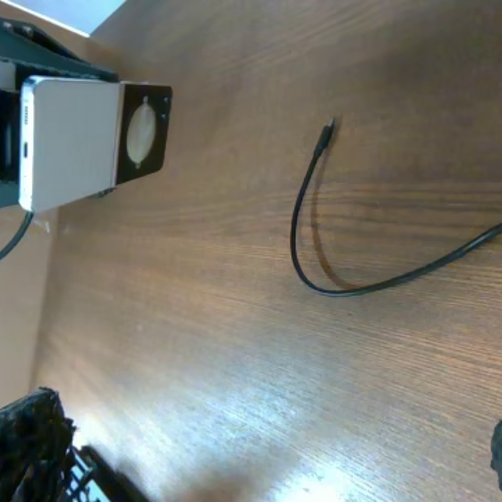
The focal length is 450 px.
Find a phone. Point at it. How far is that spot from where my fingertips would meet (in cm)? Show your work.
Where the fingertips would meet: at (286, 416), depth ≈ 9.5 cm
Phone: at (94, 120), depth ≈ 27.5 cm
Forward = object depth - fingertip depth = 27.5 - 9.5 = 18.0 cm
Right of the fingertips ≈ -11.8 cm
Down from the fingertips ≈ -11.4 cm
Straight-line distance = sqrt(forward^2 + right^2 + down^2) = sqrt(18.0^2 + (-11.8)^2 + (-11.4)^2) = 24.4 cm
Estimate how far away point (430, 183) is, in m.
0.297
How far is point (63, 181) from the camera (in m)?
0.263
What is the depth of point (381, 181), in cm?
32.7
